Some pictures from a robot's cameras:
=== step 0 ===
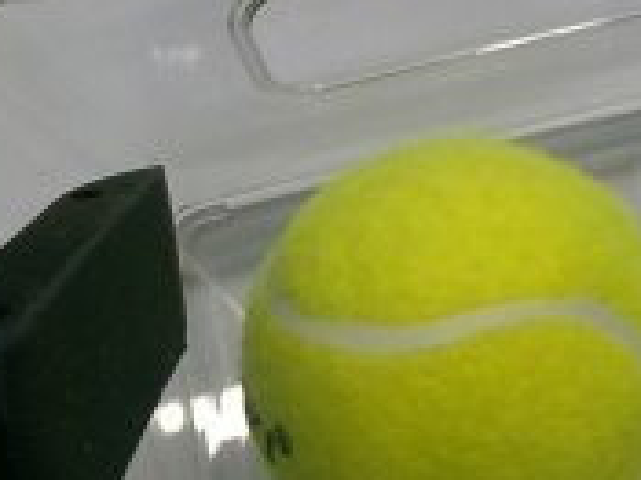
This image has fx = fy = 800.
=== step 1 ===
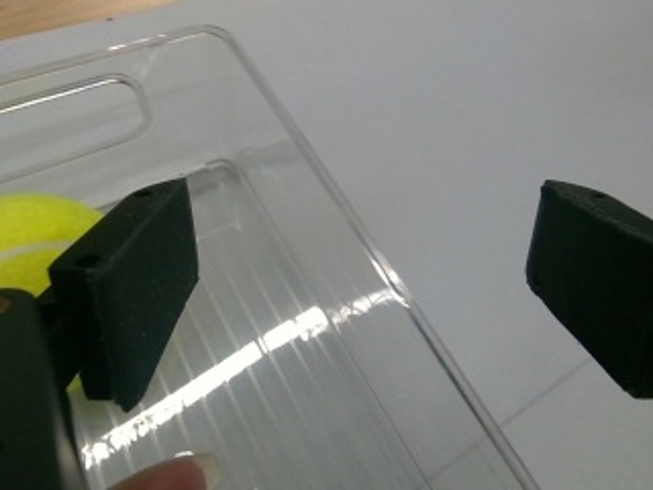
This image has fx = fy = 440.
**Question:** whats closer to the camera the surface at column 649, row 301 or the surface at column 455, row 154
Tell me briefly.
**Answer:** It's the surface at column 649, row 301.

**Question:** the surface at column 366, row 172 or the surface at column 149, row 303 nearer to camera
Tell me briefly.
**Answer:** The surface at column 149, row 303 is nearer the lens.

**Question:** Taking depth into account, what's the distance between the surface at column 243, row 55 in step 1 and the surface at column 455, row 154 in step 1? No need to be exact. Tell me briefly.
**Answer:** ~13cm

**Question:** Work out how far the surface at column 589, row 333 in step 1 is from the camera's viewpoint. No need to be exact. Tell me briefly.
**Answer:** 8cm from the camera.

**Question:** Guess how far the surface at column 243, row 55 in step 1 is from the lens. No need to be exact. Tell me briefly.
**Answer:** It's 25cm away.

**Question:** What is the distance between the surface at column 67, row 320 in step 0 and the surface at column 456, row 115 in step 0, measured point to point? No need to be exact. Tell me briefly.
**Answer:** Looks like 11cm.

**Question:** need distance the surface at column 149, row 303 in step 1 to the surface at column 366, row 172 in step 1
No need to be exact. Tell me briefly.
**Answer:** About 16cm.

